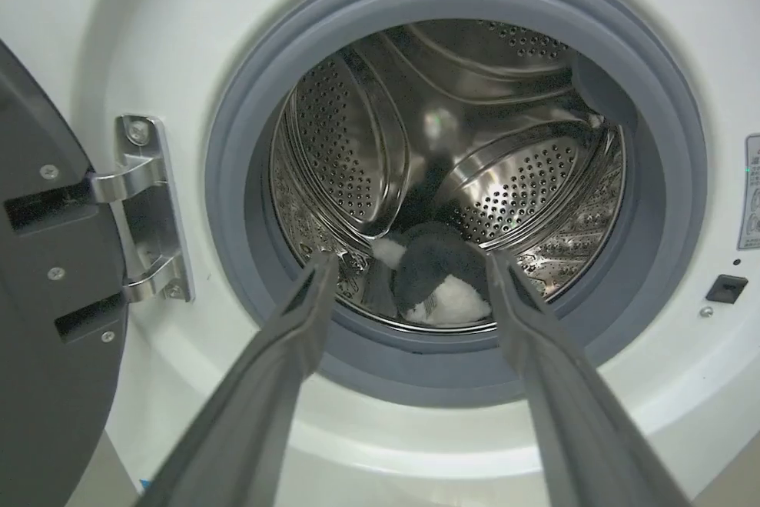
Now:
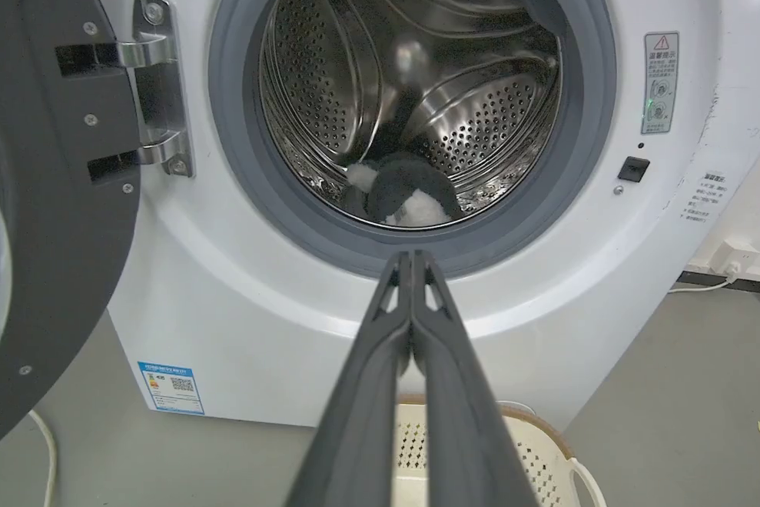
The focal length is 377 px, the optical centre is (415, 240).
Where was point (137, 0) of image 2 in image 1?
[118, 119]
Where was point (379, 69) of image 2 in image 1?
[405, 137]
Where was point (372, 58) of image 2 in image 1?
[398, 126]
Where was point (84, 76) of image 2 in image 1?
[44, 226]
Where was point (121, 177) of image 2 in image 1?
[100, 326]
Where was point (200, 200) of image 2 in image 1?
[200, 323]
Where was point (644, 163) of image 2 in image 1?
[740, 282]
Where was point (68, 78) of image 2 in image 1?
[21, 234]
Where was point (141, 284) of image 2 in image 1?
[137, 409]
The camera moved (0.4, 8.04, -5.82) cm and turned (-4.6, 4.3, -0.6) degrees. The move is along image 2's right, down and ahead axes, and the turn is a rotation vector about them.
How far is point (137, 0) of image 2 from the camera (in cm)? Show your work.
Match in image 1: (118, 119)
Lens distortion: too large to triangulate
Estimated depth ≈ 26.4 cm
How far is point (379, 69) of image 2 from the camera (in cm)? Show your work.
Match in image 1: (405, 137)
Lens distortion: small
Without the rotation = (405, 137) rotated by (4.6, -4.3, 0.6) degrees = (377, 103)
Parallax in y = 103 - 69 = 34 px
Pixels from centre = 103 - 240 = -137 px
Depth = (focal length * move down - pixels from centre * move ahead) / parallax = (377 * 8.04 - (-137) * (-5.82)) / 34 = (3031.08 - 797.34) / 34 = 2233.74 / 34 = 65.7 cm
